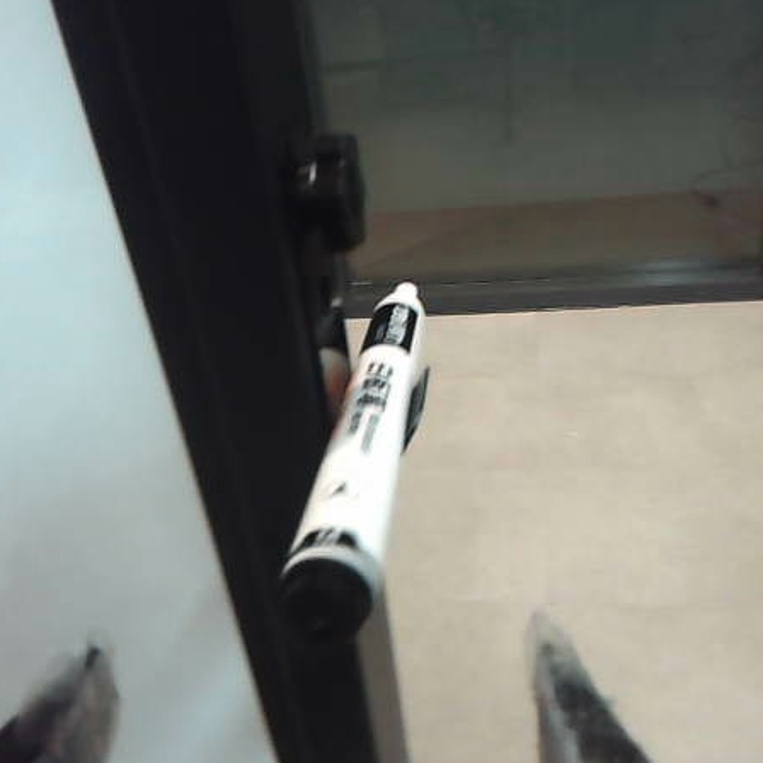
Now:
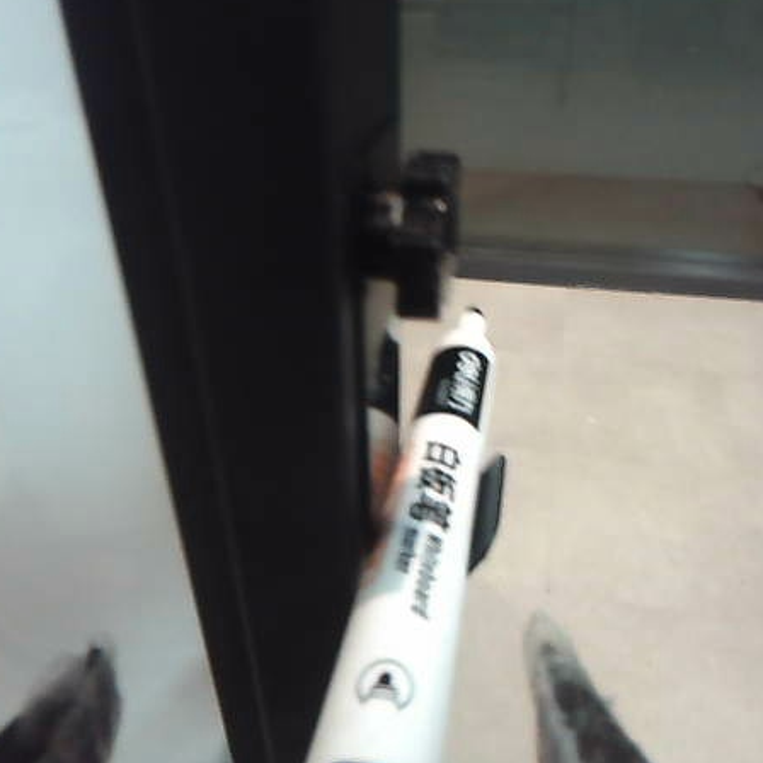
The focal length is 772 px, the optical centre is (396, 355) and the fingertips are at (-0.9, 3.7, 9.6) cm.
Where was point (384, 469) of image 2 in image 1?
[337, 385]
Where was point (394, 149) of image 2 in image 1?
[308, 132]
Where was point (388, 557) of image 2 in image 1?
[341, 430]
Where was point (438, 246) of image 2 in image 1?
[343, 192]
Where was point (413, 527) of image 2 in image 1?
[358, 412]
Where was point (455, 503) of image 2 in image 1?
[389, 398]
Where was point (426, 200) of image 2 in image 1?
[334, 164]
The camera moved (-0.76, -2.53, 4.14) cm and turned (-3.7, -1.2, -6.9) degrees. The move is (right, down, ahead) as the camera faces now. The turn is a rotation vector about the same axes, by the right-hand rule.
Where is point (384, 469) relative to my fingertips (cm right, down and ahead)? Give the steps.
Match in image 1: (337, 385)
Lens distortion: small
Without the rotation = (337, 385) rotated by (3.7, 1.2, 6.9) degrees = (353, 329)
Shift in y = 329 - 469 = -140 px
Pixels from centre = 329 - 355 = -26 px
Depth = (focal length · move down - pixels from centre · move ahead) / shift = (772 · (-2.53) - (-26) · 4.14) / (-140) = (-1953.16 - (-107.64)) / (-140) = -1845.52 / (-140) = 13.2 cm
Right of the camera = (x - centre x) · depth / focal length = (384 - 396) · 13.2 / 772 = -0.2 cm
Down from the camera = (y - centre y) · depth / focal length = (469 - 355) · 13.2 / 772 = 1.9 cm
From the fingertips = (right, down, depth) - fingertips = (-0.2, 1.9, 13.2) - (-0.9, 3.7, 9.6) = (0.7, -1.8, 3.6) cm
Would closing now pinch that exact spot? no
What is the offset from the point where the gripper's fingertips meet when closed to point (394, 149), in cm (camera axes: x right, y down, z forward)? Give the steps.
Match in image 1: (308, 132)
Lens distortion: small
Without the rotation = (308, 132) rotated by (3.7, 1.2, 6.9) degrees = (354, 69)
Shift in y = 69 - 149 = -80 px
Pixels from centre = 69 - 355 = -286 px
Depth = (focal length · move down - pixels from centre · move ahead) / shift = (772 · (-2.53) - (-286) · 4.14) / (-80) = (-1953.16 - (-1184.04)) / (-80) = -769.12 / (-80) = 9.6 cm
Right of the camera = (x - centre x) · depth / focal length = (394 - 396) · 9.6 / 772 = 0.0 cm
Down from the camera = (y - centre y) · depth / focal length = (149 - 355) · 9.6 / 772 = -2.6 cm
From the fingertips = (right, down, depth) - fingertips = (0.0, -2.6, 9.6) - (-0.9, 3.7, 9.6) = (0.9, -6.3, 0.0) cm
Would closing now pinch that exact spot? no
